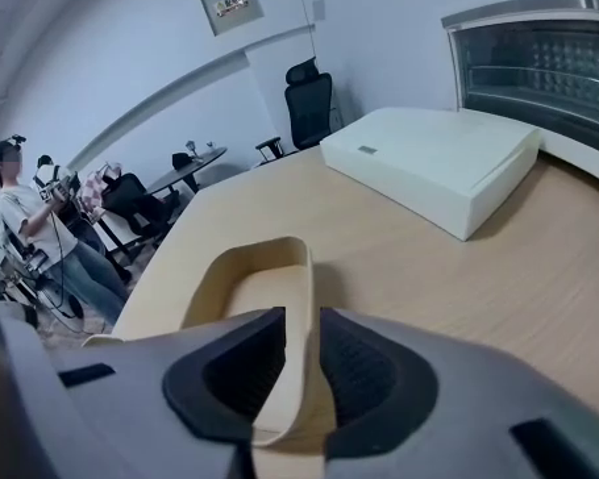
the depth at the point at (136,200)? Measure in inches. 56.3 inches
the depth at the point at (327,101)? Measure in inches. 47.3 inches
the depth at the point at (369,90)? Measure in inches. 44.0 inches
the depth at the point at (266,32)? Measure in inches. 44.3 inches
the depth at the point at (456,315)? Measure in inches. 5.1 inches
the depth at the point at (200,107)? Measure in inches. 60.3 inches
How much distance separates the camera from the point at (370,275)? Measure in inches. 7.4 inches
